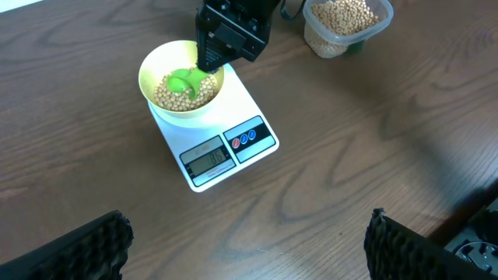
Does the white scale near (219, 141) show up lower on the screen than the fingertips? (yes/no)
No

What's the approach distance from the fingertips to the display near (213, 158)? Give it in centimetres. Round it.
25 cm

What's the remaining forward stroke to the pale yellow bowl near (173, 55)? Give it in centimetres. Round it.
32 cm

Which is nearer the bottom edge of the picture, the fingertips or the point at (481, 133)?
The fingertips

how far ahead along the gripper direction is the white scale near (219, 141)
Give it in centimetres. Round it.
27 cm

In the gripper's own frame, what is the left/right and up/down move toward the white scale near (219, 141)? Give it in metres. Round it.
0.05 m to the left / 0.10 m down

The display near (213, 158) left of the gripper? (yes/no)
Yes

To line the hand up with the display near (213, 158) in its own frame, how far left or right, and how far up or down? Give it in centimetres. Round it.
5 cm to the left / 12 cm down

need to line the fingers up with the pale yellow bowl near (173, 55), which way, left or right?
Left

